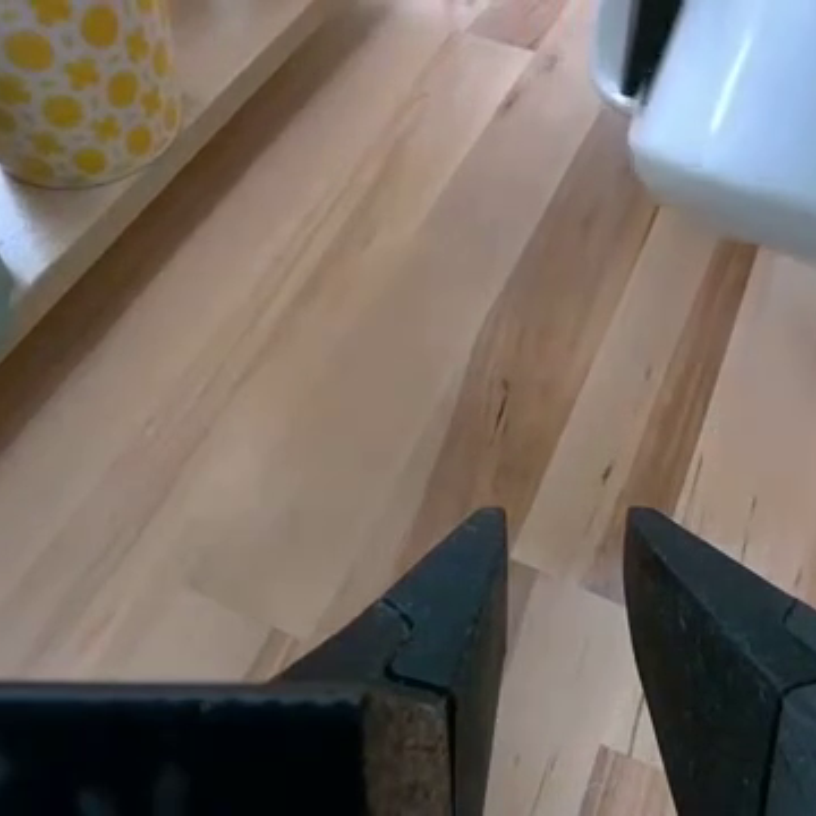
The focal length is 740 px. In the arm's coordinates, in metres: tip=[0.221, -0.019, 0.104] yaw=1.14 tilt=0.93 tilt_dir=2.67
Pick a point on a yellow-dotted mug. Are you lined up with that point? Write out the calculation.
Yellow-dotted mug: at (39, 80)
Spot straight below the gripper: (521, 710)
Gap right in the image ≈ -0.138 m
Gap up in the image ≈ 0.143 m
Image right, in the arm's axes = (cos(yaw), sin(yaw)) = (cos(1.14), sin(1.14)) = (0.418, 0.909)
Image up, in the arm's axes = (-sin(yaw), cos(yaw)) = (-0.909, 0.418)
Move = gap right * image right + gap up * image up = -0.138 * (0.418, 0.909) + 0.143 * (-0.909, 0.418) = (-0.188, -0.066) m
Target = tip + move = (0.221, -0.019) + (-0.188, -0.066) = (0.033, -0.085) m
Length of the move = sqrt((-0.188)^2 + (-0.066)^2) = 0.199 m
Lined up (within 0.02 m)? 0.199 >= 0.02, so no
